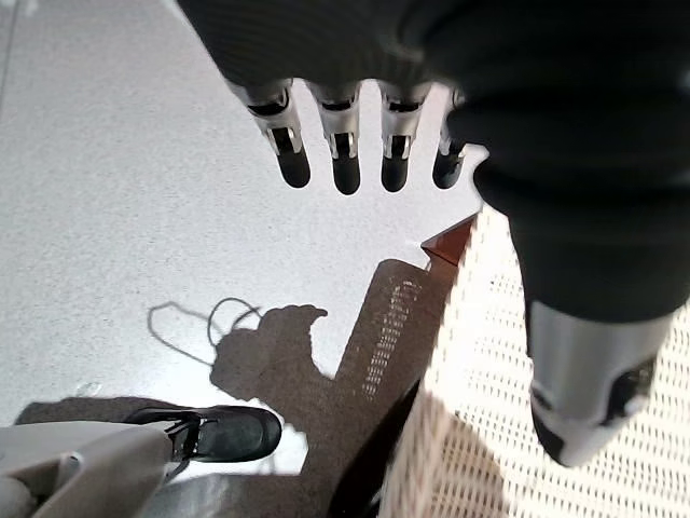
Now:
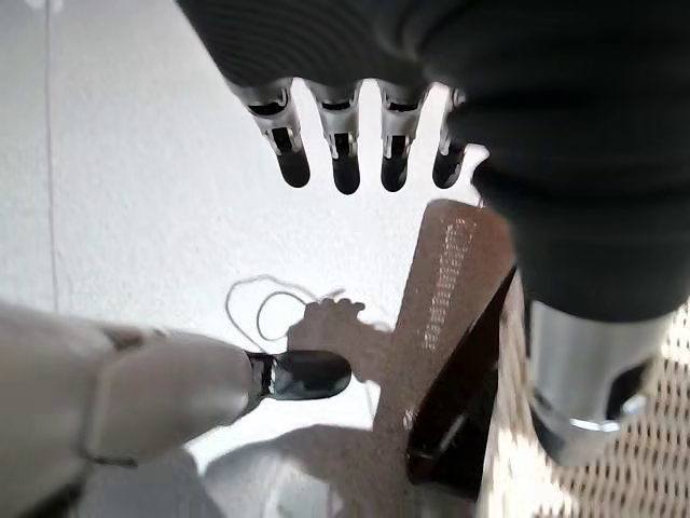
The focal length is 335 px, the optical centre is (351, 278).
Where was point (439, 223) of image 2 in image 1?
[387, 283]
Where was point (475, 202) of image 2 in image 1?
[424, 264]
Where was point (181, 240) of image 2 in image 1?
[122, 276]
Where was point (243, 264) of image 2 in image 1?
[184, 308]
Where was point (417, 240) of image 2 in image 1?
[365, 298]
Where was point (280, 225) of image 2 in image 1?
[230, 270]
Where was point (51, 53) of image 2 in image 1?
[12, 62]
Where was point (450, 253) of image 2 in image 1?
[394, 313]
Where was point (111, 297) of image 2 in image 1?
[35, 332]
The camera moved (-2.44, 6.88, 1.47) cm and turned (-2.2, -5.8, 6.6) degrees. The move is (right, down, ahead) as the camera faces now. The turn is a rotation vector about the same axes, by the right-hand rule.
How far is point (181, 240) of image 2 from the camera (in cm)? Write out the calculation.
Match in image 1: (122, 276)
Lens distortion: small
With the camera's turn undone = (122, 276) rotated by (2.2, 5.8, -6.6) degrees = (169, 287)
Parallax in y = 287 − 240 = 47 px
Pixels from centre = 287 − 278 = 9 px
Depth = (focal length × move down − pixels from centre × move ahead) / parallax = (335 × 6.88 − 9 × 1.47) / 47 = (2304.8 − 13.23) / 47 = 2291.57 / 47 = 48.8 cm
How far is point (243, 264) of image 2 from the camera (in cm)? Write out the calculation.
Match in image 1: (184, 308)
Lens distortion: small
With the camera's turn undone = (184, 308) rotated by (2.2, 5.8, -6.6) degrees = (228, 310)
Parallax in y = 310 − 264 = 46 px
Pixels from centre = 310 − 278 = 32 px
Depth = (focal length × move down − pixels from centre × move ahead) / parallax = (335 × 6.88 − 32 × 1.47) / 46 = (2304.8 − 47.04) / 46 = 2257.76 / 46 = 49.1 cm
